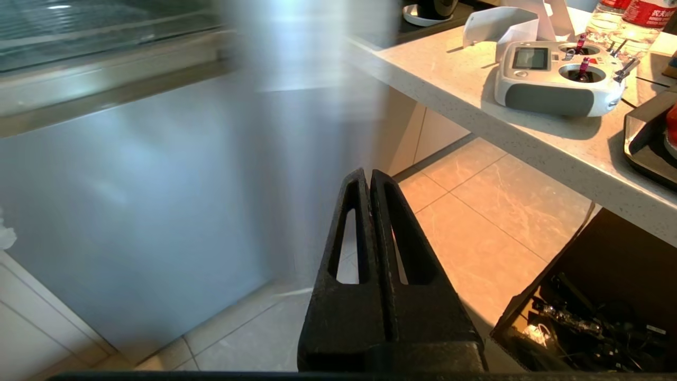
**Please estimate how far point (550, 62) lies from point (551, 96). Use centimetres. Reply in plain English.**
The direct distance between point (550, 62) and point (551, 96) works out to 7.1 cm.

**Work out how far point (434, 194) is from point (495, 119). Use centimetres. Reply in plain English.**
The distance from point (434, 194) to point (495, 119) is 107.4 cm.

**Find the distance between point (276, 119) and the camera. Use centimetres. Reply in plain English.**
The distance between the lens and point (276, 119) is 80.8 cm.

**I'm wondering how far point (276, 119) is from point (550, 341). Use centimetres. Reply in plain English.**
The distance of point (550, 341) from point (276, 119) is about 103.1 cm.

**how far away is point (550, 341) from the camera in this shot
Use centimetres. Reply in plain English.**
The distance from the camera to point (550, 341) is 103.2 cm.

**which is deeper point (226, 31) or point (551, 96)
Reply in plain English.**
Out of point (226, 31) and point (551, 96), the one further from the camera is point (226, 31).

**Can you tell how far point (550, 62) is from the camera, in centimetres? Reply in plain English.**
The camera sees point (550, 62) at a depth of 48.5 cm.

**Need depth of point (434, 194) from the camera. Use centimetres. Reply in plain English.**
Looking through the camera, point (434, 194) is about 152.1 cm away.

